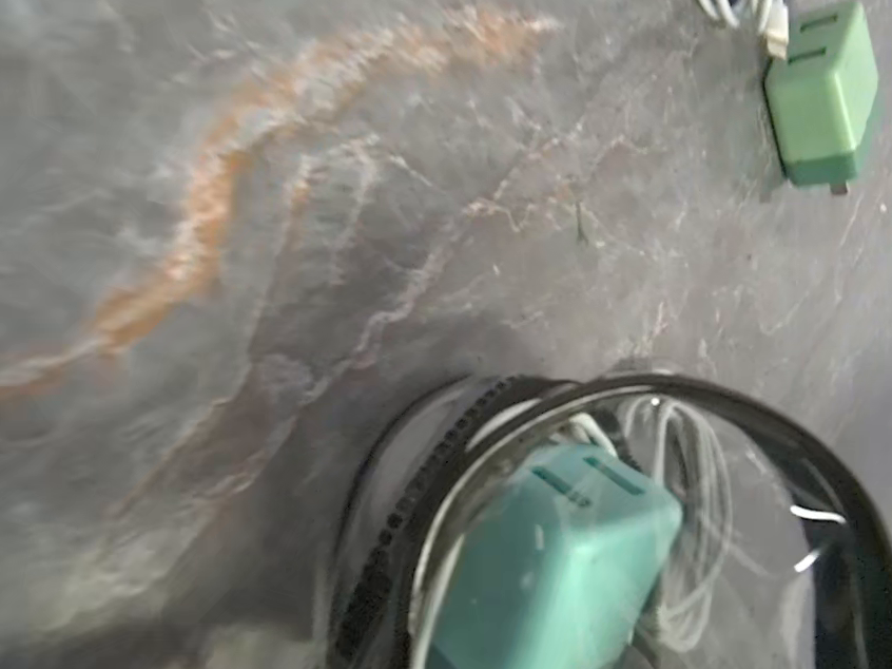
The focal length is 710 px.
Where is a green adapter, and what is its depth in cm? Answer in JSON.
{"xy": [823, 79], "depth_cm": 24.1}
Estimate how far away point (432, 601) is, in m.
0.10
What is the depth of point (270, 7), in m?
0.11
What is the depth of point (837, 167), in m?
0.26
